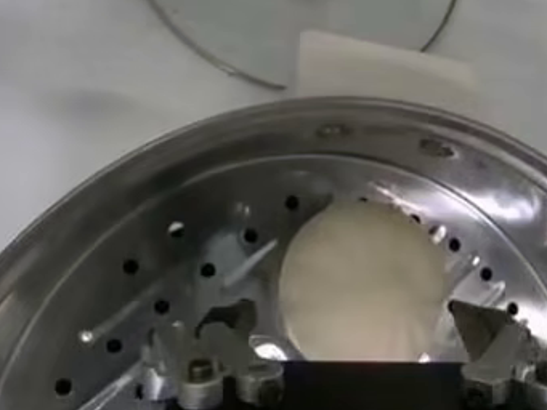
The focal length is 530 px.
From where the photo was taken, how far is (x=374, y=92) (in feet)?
0.76

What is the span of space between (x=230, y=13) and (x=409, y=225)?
9.60 inches

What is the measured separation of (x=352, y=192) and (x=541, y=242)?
0.09 meters

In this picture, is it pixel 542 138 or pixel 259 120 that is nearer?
pixel 259 120

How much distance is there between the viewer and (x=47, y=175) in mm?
383

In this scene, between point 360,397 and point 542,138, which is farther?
point 542,138

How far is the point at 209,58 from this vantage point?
0.40m

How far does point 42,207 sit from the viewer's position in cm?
38.2

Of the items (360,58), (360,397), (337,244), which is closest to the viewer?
(360,397)

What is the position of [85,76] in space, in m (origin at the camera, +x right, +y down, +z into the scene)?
(-0.134, -0.094, 0.393)

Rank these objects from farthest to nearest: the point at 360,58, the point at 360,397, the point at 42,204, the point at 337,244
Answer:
the point at 42,204 → the point at 337,244 → the point at 360,58 → the point at 360,397

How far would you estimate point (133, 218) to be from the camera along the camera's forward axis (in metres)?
0.24

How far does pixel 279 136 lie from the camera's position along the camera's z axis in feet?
0.78

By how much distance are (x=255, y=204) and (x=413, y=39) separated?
0.25m

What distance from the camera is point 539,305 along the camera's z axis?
0.24 m

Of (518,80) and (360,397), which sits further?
(518,80)

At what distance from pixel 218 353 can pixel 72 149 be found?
0.27 meters

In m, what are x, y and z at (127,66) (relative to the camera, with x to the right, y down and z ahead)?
(-0.106, -0.102, 0.397)

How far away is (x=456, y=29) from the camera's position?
1.416 ft

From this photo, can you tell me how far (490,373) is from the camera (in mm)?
147

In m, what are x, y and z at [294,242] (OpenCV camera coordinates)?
(0.011, 0.018, 0.251)

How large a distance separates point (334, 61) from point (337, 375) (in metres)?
0.12
